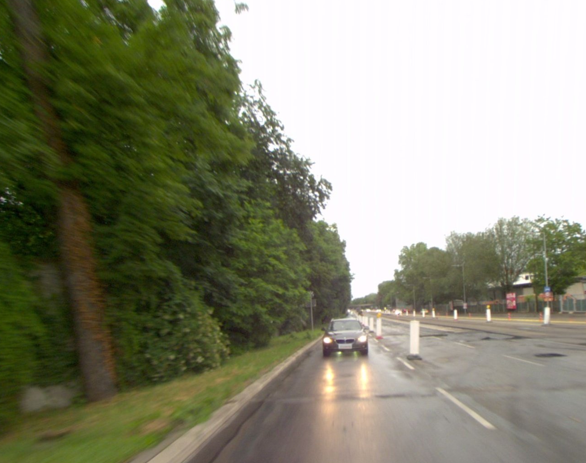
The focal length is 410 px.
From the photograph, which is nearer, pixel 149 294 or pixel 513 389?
pixel 513 389

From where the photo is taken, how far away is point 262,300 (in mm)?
20047

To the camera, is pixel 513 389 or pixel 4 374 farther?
pixel 4 374

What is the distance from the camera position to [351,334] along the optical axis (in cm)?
1607

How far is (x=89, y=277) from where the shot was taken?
37.7 ft

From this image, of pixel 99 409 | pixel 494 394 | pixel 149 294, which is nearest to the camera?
pixel 494 394

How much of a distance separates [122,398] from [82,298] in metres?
2.89

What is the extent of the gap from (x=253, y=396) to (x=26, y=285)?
22.9 feet

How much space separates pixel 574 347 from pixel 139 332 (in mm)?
15044

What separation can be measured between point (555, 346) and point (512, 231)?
5789 centimetres

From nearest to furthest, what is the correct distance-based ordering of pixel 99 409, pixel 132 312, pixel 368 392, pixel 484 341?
pixel 368 392
pixel 99 409
pixel 132 312
pixel 484 341

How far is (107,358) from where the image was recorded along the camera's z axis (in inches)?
470

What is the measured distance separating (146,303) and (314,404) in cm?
862

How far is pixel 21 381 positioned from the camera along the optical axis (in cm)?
877

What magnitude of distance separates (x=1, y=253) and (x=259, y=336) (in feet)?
47.6

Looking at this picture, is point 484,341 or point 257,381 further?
point 484,341

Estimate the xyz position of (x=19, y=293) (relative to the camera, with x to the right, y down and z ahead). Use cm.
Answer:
(-579, 143, 952)

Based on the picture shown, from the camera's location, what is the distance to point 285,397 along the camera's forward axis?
8077 mm

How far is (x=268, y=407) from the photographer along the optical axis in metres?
7.23

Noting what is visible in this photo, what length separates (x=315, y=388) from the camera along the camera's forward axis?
9125mm

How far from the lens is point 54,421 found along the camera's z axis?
9761mm

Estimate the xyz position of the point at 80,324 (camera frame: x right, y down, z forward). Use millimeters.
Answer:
(-5436, 2493, 11118)

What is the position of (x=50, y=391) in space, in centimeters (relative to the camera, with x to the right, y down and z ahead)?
(-629, 422, 1097)
